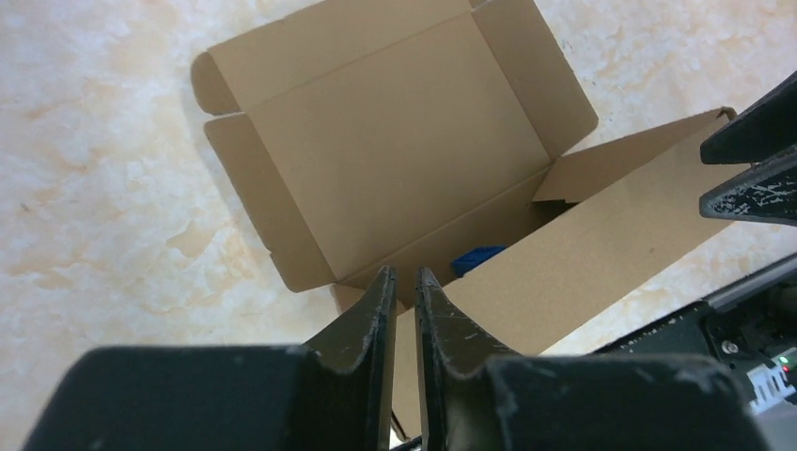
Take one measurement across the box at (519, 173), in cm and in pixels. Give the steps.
Physical size ≈ 41.8 cm
Endpoints: (196, 95), (725, 224)
Size in the image = √((725 - 196)² + (224 - 95)²) = 545 px
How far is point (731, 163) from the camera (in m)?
0.191
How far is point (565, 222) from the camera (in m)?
0.221
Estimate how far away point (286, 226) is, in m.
0.371
